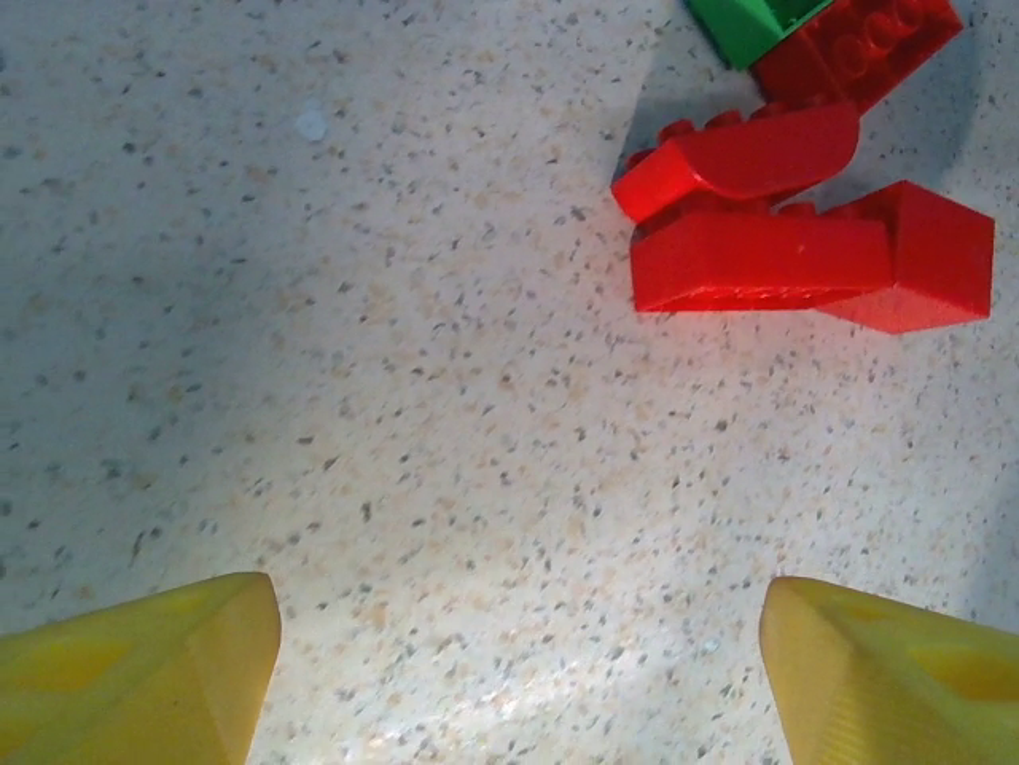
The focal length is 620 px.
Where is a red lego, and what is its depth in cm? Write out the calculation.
Position in the image: (773, 155)
Edge pixels: (618, 180), (856, 138)
Span in pixels = √((856 − 618)² + (180 − 138)²) = 242 px
True span ≈ 6.5 cm
Distance from the camera = focal length × true span ÷ span in pixels = 620 × 6.5 ÷ 242 = 16.7 cm
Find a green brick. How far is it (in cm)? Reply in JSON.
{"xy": [749, 27], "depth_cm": 17.9}
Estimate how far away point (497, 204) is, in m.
0.17
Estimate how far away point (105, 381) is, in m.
0.13
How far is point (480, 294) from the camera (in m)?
0.16
